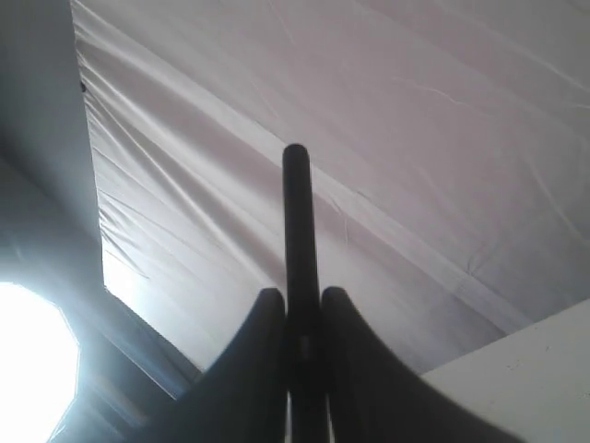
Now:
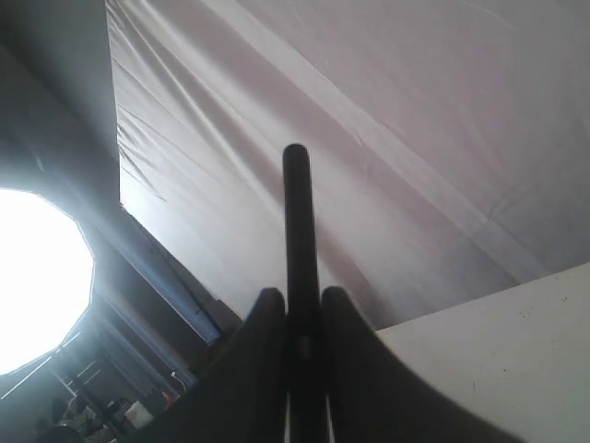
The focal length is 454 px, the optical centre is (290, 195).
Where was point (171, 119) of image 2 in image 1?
[153, 200]
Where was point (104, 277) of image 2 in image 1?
[89, 364]
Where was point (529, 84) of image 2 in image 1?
[482, 150]
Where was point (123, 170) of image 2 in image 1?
[106, 251]
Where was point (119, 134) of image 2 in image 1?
[101, 217]
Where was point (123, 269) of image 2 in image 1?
[109, 354]
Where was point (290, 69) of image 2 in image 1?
[265, 148]
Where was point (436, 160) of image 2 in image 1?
[410, 222]
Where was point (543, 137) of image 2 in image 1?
[502, 196]
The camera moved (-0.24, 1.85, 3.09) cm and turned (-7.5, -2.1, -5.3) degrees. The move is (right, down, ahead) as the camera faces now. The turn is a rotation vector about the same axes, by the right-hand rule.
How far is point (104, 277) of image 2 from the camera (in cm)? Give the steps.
Same point in image 1: (89, 364)
Lens distortion: small
Without the rotation = (89, 364) rotated by (7.5, 2.1, 5.3) degrees = (104, 280)
Disparity in y = 280 − 277 = 3 px, too small to triangulate
Estimated depth ≈ 387.3 cm
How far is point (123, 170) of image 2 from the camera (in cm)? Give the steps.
Same point in image 1: (106, 251)
Lens distortion: small
Without the rotation = (106, 251) rotated by (7.5, 2.1, 5.3) degrees = (124, 175)
Disparity in y = 175 − 170 = 5 px, too small to triangulate
Estimated depth ≈ 190.9 cm
